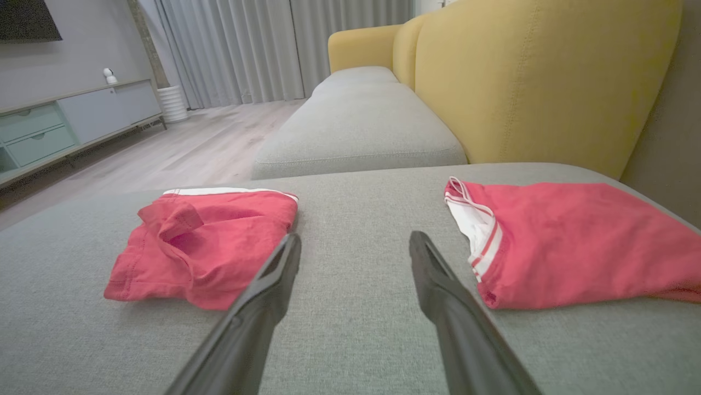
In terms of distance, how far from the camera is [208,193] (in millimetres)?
319

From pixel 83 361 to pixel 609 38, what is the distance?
82.6 cm

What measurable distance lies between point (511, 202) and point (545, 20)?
392 millimetres

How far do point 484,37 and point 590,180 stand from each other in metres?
0.406

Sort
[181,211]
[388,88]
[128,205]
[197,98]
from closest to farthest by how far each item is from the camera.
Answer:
[181,211], [128,205], [388,88], [197,98]

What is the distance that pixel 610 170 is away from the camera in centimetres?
57.5

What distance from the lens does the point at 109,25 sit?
2.480 meters

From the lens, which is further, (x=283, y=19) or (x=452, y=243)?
(x=283, y=19)

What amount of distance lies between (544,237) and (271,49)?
3995 millimetres

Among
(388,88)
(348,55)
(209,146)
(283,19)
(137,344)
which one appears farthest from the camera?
(283,19)

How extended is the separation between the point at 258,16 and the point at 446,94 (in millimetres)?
3375

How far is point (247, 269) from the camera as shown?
0.739 feet

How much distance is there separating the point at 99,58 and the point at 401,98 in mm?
3079

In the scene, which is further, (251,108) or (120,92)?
(251,108)

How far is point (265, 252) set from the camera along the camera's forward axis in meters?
0.239

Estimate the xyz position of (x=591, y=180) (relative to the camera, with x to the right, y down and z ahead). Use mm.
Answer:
(359, -58, 391)

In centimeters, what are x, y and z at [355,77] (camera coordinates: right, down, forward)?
(3.1, -99.4, 187.9)

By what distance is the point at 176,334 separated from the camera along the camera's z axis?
0.217 m

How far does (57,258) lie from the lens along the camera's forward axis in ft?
1.065

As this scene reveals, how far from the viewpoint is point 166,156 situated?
79.61 inches

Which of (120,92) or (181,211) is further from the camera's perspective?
(120,92)

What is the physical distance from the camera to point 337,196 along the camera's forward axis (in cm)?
38.0

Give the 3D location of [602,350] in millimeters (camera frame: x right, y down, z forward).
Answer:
(176, 92, 180)
